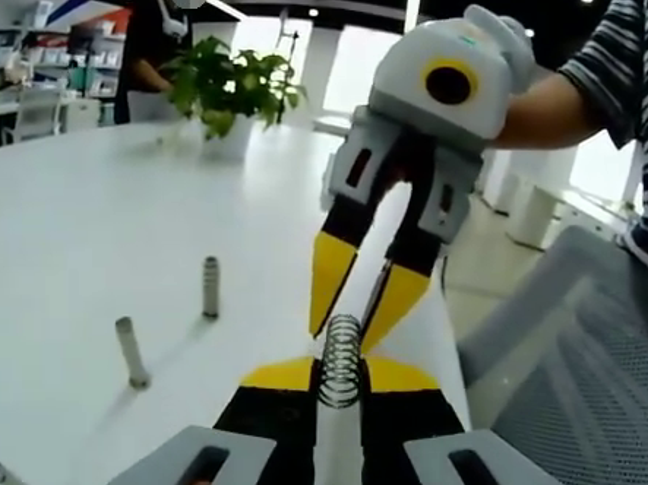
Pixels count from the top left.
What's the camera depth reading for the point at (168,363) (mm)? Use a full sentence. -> The depth at the point at (168,363) is 197 millimeters.
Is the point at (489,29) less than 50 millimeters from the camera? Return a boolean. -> false
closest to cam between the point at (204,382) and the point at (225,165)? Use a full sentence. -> Of the point at (225,165) and the point at (204,382), the one nearer the lens is the point at (204,382).
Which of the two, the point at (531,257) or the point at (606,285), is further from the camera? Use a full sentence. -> Of the two, the point at (531,257) and the point at (606,285), the farther is the point at (531,257).
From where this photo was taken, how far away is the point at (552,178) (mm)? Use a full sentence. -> The camera is separated from the point at (552,178) by 3501 millimeters.
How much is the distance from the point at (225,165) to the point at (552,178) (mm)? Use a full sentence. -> The actual distance between the point at (225,165) and the point at (552,178) is close to 4524 millimeters.
